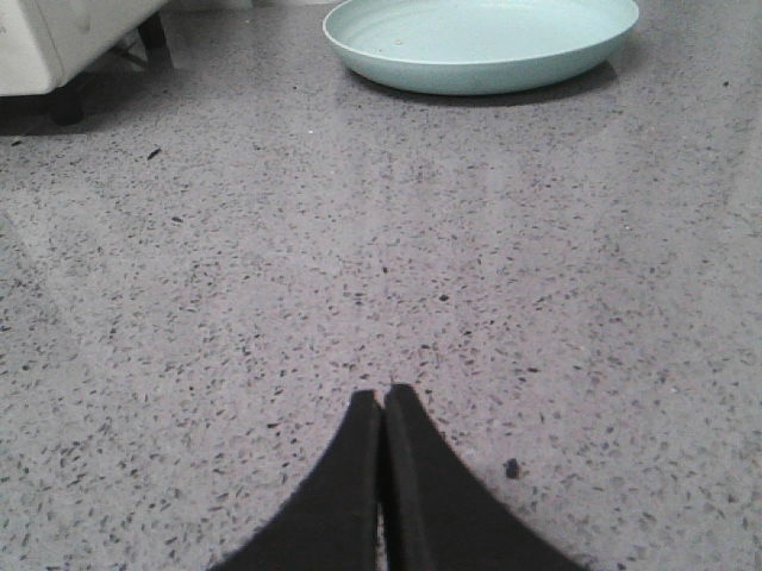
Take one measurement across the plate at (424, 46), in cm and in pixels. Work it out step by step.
Real span ~ 16.5 cm
Edge pixels: (333, 47), (617, 47)
Span in the image = 617 - 333 = 284 px
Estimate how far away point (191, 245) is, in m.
0.24
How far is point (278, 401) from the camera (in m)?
0.17
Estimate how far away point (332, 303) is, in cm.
20.8
